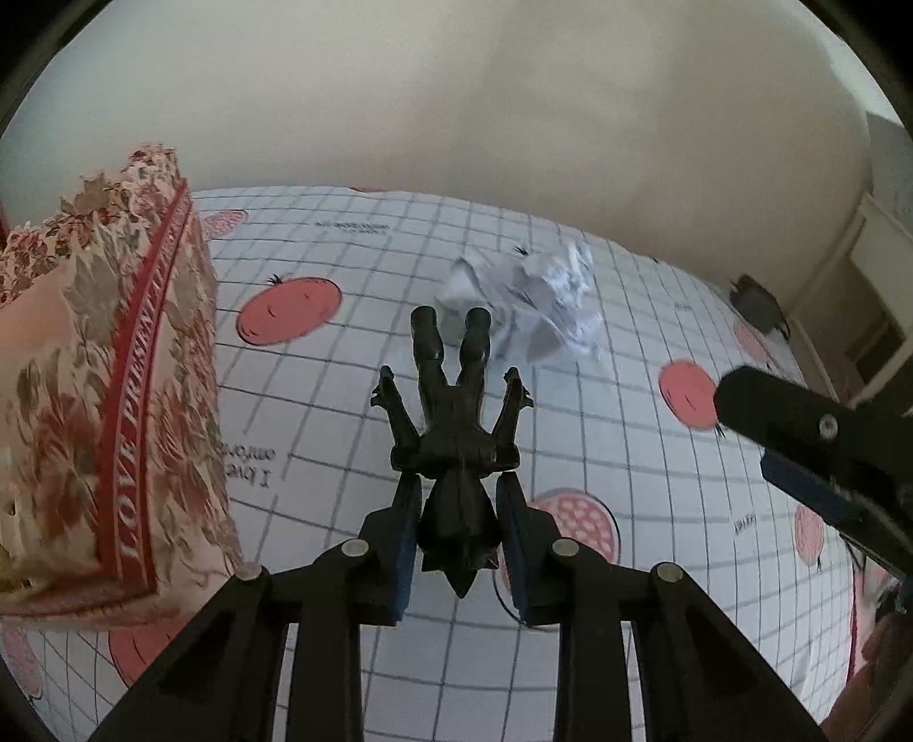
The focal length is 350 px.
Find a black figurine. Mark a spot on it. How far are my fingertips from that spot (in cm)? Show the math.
Where the fingertips would meet: at (453, 485), depth: about 13.1 cm
Black figurine: at (457, 527), depth: about 9.4 cm
Forward = object depth - fingertip depth = 9.4 - 13.1 = -3.7 cm
Right of the fingertips: about 0.1 cm
Down from the fingertips: about 0.3 cm
Distance = sqrt(forward^2 + right^2 + down^2) = sqrt((-3.7)^2 + 0.1^2 + 0.3^2) = 3.7 cm
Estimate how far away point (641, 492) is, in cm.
17.0
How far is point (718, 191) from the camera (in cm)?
28.5
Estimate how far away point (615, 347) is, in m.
0.232
